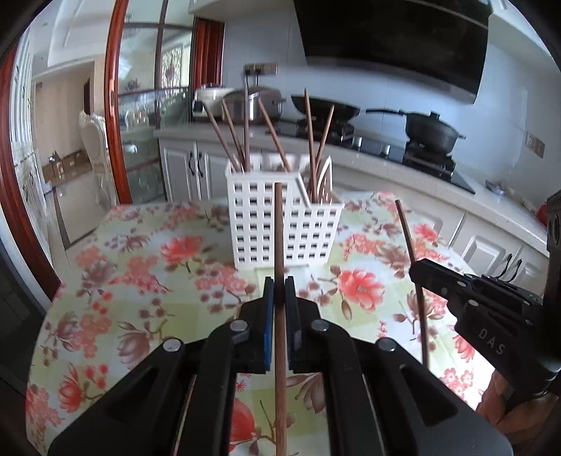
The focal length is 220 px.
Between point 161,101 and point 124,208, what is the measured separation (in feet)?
3.789

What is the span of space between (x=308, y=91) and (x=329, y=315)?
1.234 meters

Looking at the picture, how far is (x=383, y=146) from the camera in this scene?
62.2 cm

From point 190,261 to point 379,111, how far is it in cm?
93.0

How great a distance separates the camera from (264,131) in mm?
839

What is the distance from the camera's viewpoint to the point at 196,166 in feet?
3.264

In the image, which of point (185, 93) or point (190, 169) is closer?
point (190, 169)

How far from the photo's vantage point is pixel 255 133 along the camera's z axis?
2.595 ft

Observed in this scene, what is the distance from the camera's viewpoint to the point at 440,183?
499 millimetres

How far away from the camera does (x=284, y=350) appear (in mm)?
107

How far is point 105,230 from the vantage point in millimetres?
362

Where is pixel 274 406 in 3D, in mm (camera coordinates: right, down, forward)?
(-5, 170, 159)

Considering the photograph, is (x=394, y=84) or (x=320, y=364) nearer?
(x=320, y=364)

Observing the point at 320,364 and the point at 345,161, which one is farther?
the point at 345,161

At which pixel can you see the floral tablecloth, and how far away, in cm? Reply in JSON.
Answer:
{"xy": [140, 267], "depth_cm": 29.6}

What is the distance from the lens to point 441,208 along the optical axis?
0.521 m

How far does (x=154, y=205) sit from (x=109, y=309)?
0.303 m

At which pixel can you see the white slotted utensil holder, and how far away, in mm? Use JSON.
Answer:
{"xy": [259, 218], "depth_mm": 263}

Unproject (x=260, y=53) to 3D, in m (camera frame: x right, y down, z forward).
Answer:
(-0.128, -1.165, 1.067)
